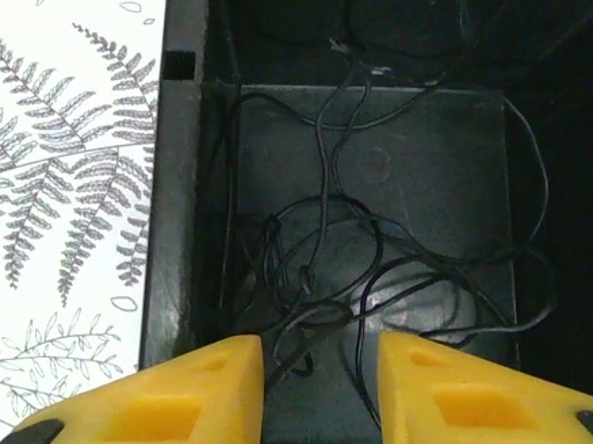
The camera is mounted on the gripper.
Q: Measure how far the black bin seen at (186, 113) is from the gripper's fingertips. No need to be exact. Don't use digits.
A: two inches
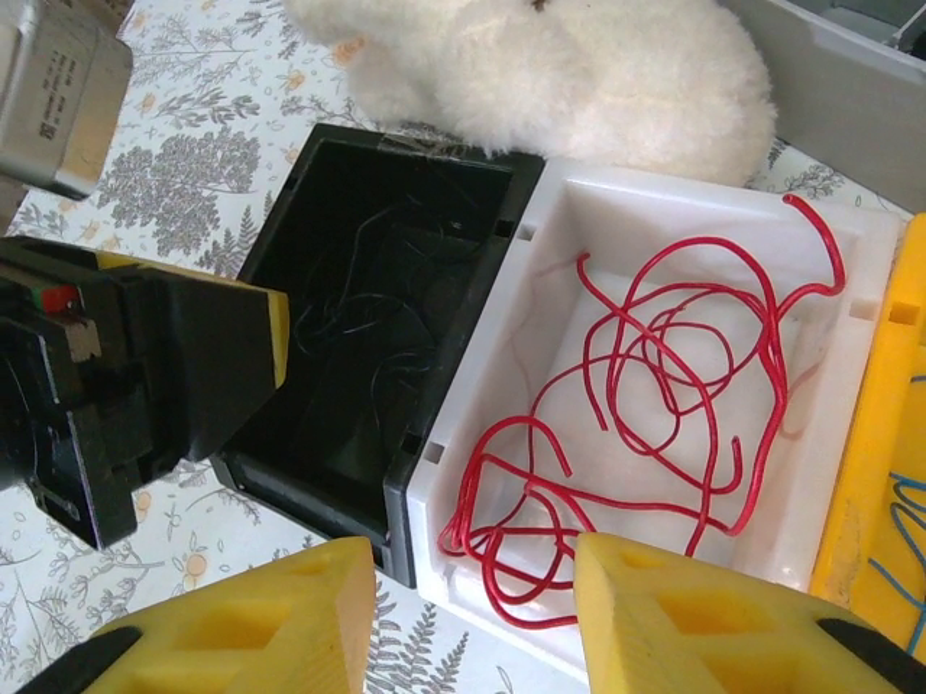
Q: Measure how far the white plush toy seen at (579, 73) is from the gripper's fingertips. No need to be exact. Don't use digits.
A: seven inches
